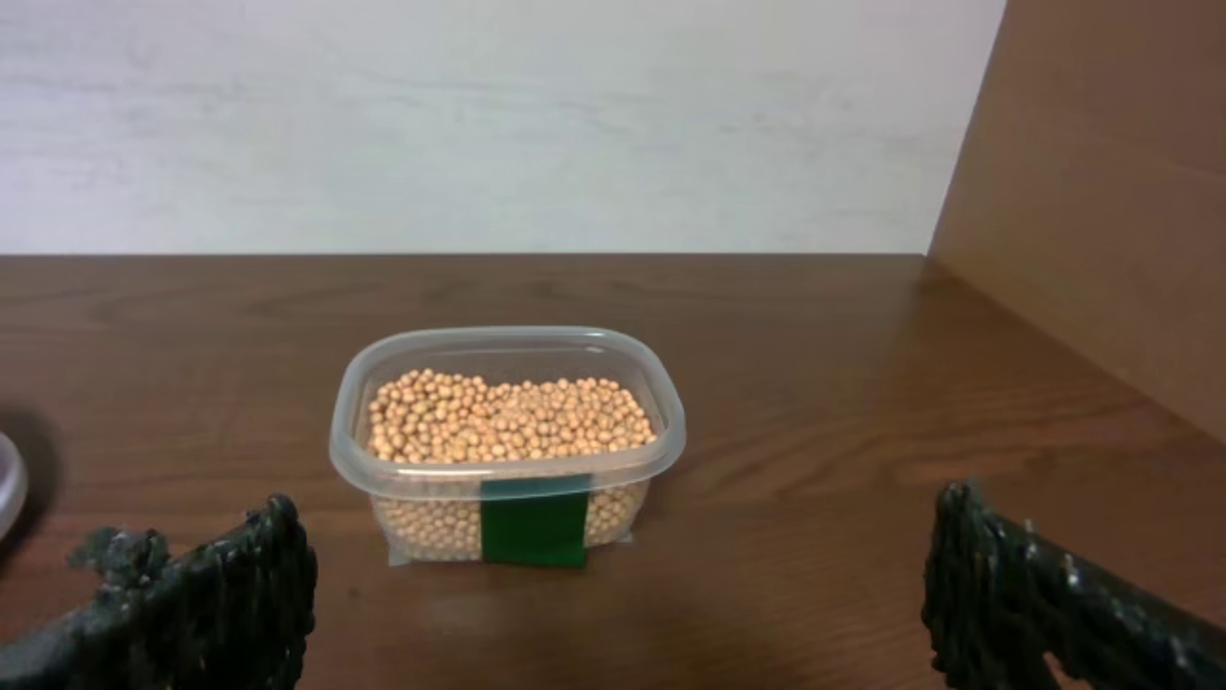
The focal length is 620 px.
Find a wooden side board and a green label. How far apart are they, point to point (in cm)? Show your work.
Wooden side board: at (1083, 219), depth ~ 54.6 cm
Green label: at (529, 526), depth ~ 27.3 cm
Gap across the image ~ 49.4 cm
Depth gap = 54.6 - 27.3 = 27.3 cm
Distance = sqrt(gap across the image**2 + depth gap**2) = sqrt(49.4**2 + 27.3**2) = 56.4 cm
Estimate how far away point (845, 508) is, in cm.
34.2
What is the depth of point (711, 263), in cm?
64.0
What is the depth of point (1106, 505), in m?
0.357
